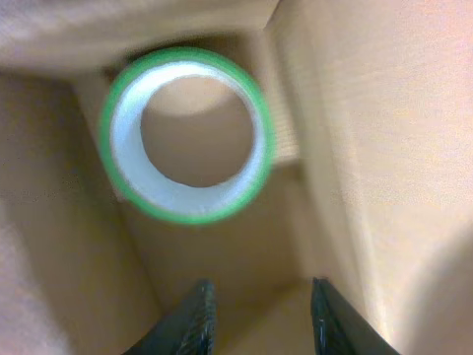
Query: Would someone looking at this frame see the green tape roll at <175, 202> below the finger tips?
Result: No.
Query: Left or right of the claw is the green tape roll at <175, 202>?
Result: It's left for the green tape roll at <175, 202>.
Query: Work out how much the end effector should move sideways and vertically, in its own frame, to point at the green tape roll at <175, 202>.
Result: It's 5.5 centimetres left and 2.6 centimetres down.
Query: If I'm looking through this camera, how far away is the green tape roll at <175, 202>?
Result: Around 19.9 centimetres.
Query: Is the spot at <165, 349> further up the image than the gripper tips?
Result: No.
